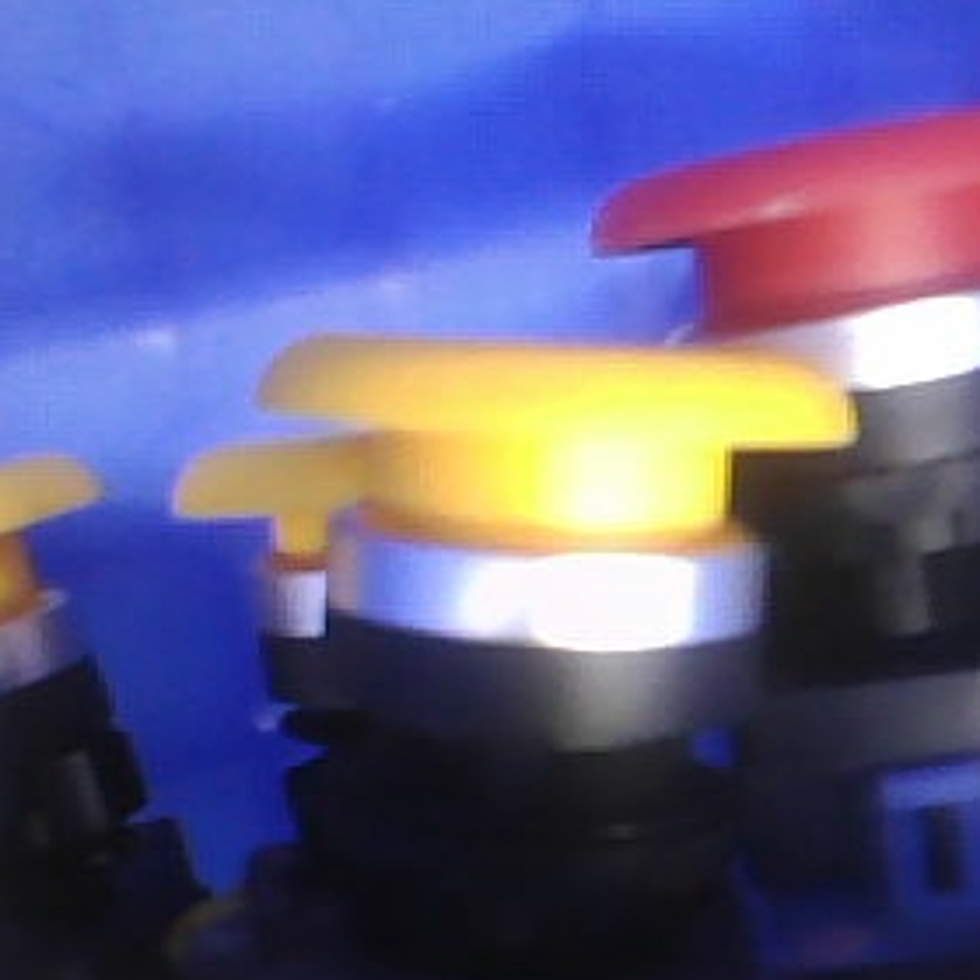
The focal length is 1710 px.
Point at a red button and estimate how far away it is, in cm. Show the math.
Position in the image: (866, 218)
Opposite edges: (837, 135), (875, 306)
Apparent span = sqrt((875 - 837)^2 + (306 - 135)^2) = 175 px
Physical span: about 1.2 cm
Depth = focal length * physical span / apparent span = 1710 * 1.2 / 175 = 11.7 cm
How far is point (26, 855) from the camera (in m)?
0.14
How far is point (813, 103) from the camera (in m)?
0.15
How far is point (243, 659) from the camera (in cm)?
16.4
